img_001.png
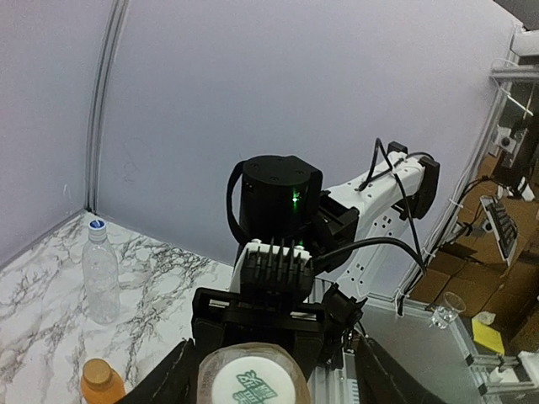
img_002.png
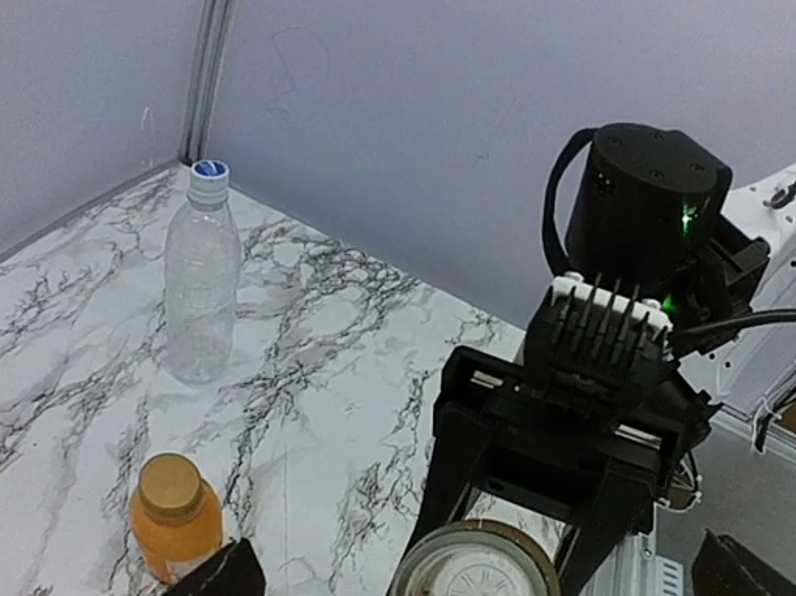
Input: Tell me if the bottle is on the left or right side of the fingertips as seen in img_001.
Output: Left.
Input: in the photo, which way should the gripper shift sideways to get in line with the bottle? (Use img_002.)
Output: Left.
